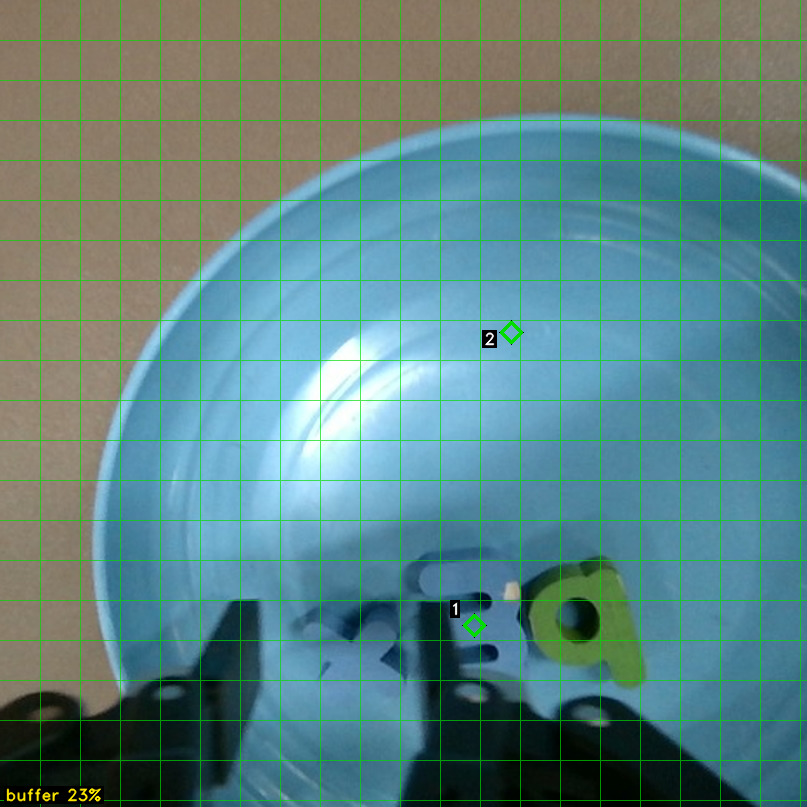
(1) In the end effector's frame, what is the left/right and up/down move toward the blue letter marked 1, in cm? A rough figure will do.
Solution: right by 3 cm; up by 1 cm
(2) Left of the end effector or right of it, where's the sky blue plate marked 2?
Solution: right
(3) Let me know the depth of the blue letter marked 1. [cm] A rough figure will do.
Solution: 17 cm
